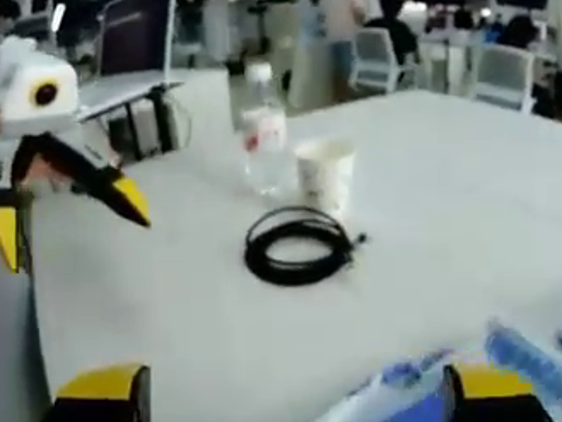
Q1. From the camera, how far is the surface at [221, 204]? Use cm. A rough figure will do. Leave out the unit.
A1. 49

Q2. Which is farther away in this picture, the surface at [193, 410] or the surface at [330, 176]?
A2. surface at [330, 176]

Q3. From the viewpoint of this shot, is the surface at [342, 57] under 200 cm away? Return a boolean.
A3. false

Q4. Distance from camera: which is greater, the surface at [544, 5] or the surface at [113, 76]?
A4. surface at [544, 5]

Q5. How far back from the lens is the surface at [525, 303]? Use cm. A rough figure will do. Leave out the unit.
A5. 27

